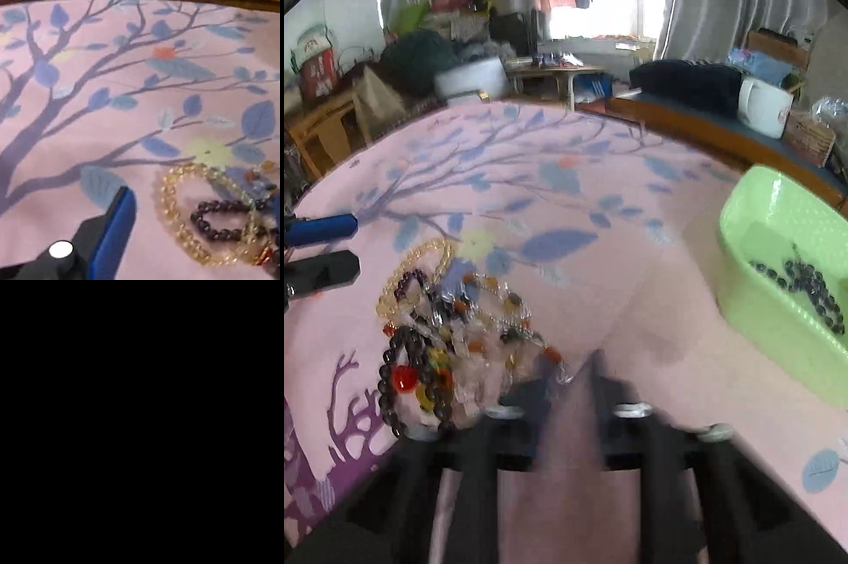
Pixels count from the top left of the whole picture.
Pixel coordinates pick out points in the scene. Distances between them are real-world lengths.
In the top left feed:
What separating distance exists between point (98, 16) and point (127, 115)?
199 mm

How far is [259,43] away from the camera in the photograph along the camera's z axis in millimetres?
310

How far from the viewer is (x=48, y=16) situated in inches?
14.20

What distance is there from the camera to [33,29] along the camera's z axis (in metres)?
0.337

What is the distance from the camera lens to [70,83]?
0.256m

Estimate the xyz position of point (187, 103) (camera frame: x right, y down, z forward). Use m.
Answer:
(0.040, -0.031, 0.235)

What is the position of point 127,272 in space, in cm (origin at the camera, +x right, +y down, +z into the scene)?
(-1.0, 7.2, 14.6)

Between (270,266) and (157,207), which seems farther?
(157,207)

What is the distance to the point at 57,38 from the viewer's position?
1.040 ft

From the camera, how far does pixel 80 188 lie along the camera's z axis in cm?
18.3

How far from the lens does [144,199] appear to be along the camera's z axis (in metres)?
0.177

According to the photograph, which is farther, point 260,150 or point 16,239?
point 260,150

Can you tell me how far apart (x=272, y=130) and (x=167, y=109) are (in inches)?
3.44

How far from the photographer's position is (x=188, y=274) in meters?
0.144

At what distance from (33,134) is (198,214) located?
13.7 centimetres

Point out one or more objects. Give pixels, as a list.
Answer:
- yellow bead bracelet [172, 204]
